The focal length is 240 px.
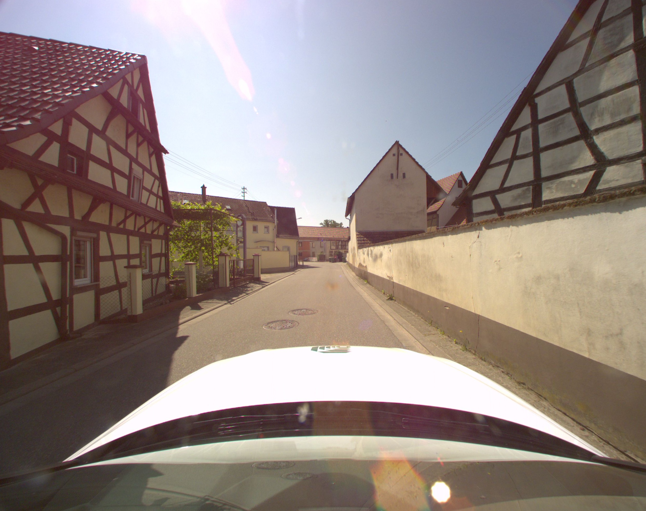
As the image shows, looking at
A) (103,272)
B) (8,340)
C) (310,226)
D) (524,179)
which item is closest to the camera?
(8,340)

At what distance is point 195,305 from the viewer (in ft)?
26.0

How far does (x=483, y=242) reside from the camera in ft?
10.7

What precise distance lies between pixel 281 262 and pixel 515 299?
2368 cm

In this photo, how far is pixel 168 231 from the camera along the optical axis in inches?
393

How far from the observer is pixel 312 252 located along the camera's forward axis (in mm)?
66013

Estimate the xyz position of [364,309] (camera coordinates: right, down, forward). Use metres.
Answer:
(1.05, 1.55, 6.89)

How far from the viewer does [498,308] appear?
300cm

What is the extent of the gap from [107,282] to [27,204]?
258 centimetres

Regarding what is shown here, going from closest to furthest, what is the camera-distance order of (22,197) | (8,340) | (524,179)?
(8,340), (22,197), (524,179)

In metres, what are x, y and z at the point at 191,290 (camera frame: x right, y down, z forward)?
(-4.62, 1.22, 8.23)

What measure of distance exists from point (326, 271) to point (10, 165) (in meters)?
20.4

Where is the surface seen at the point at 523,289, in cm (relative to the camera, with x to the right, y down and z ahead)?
(212, 37, 261)

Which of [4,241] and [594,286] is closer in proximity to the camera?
[594,286]

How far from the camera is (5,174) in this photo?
142 inches

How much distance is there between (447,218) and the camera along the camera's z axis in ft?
91.8

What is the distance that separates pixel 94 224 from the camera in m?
5.48

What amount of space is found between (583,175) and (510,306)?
22.2 ft

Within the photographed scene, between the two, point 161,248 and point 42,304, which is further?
point 161,248

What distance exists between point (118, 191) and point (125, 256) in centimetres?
178

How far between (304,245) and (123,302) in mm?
64142

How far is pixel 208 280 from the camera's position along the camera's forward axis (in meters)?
9.87

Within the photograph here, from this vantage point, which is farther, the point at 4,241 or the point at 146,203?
the point at 146,203
